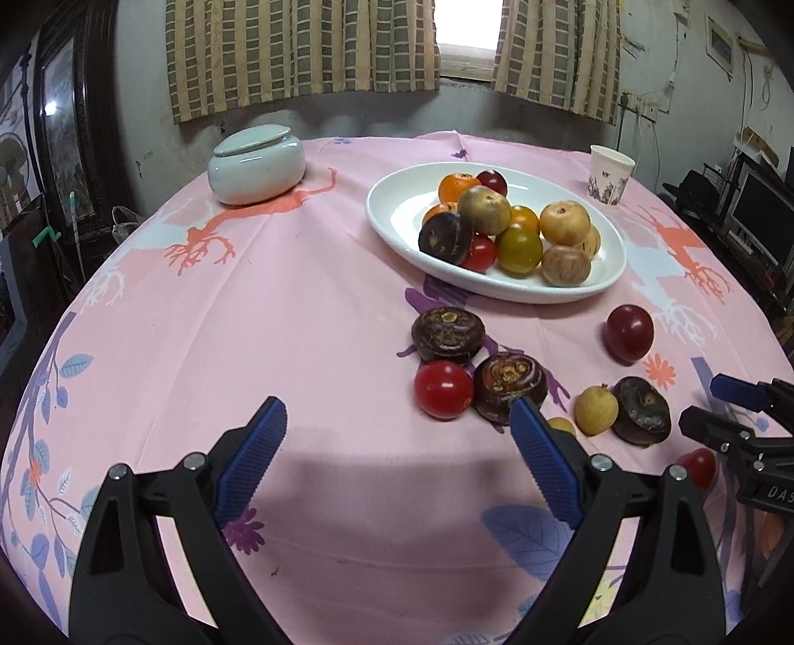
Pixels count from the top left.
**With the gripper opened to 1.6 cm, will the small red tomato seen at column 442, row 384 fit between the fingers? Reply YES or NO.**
NO

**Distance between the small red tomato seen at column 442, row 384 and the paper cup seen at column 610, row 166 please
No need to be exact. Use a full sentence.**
The paper cup seen at column 610, row 166 lies at a distance from the small red tomato seen at column 442, row 384 of about 39 cm.

